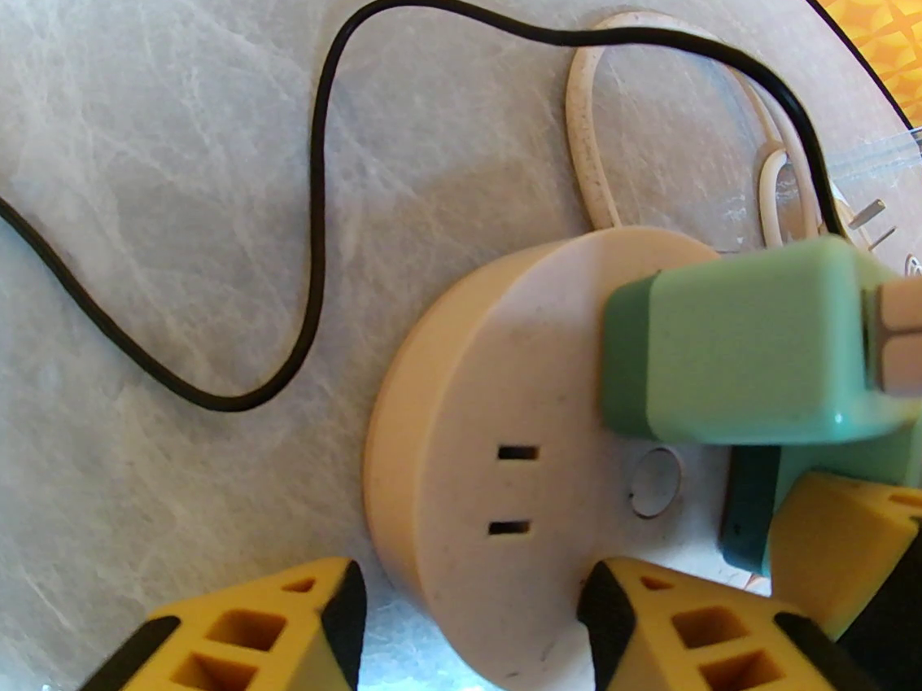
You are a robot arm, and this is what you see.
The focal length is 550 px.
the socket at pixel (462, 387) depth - 3 in
